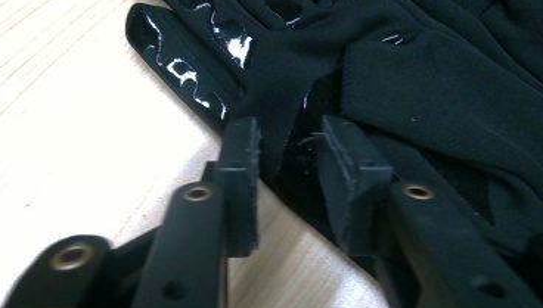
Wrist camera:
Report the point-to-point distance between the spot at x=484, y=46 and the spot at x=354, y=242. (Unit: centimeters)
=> 11.7 cm.
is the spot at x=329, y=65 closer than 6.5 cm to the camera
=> No.
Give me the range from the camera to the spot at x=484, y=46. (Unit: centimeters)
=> 13.9 cm.
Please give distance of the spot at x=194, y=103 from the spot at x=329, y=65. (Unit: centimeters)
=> 5.3 cm.
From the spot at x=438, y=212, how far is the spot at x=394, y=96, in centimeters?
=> 6.1 cm.
